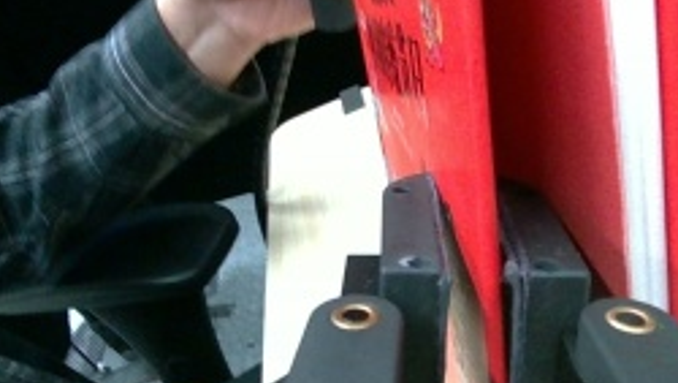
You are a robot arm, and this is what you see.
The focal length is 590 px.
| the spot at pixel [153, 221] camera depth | 0.481 m |
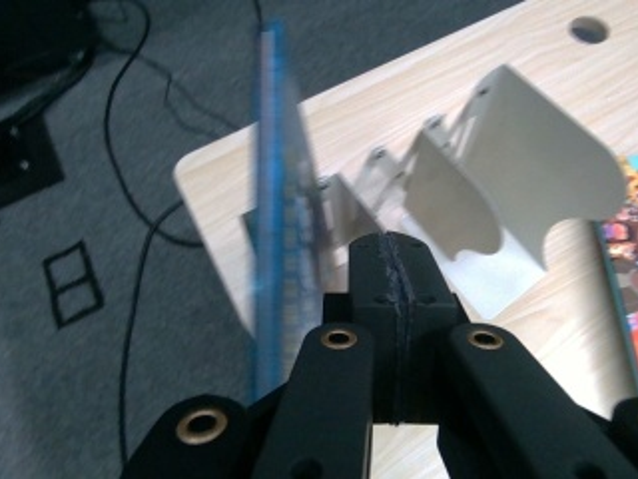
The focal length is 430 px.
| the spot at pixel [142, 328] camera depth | 1.086 m |
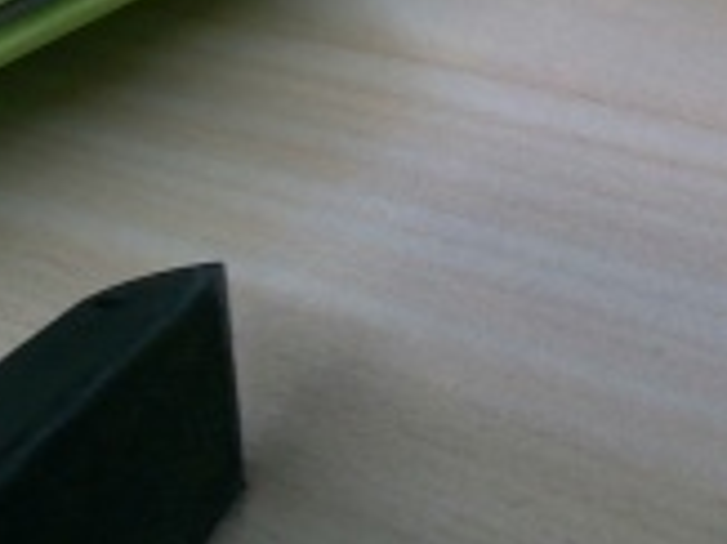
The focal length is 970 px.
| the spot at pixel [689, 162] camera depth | 0.109 m |
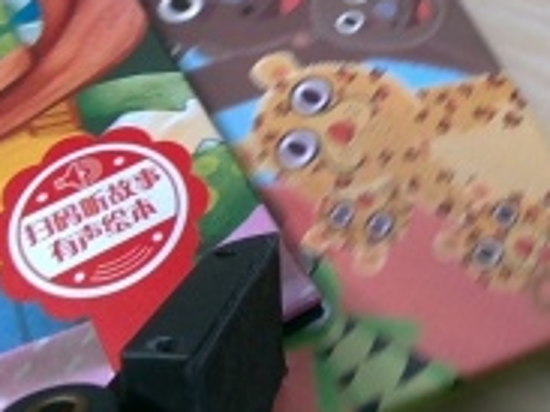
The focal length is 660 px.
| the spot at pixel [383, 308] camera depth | 0.111 m |
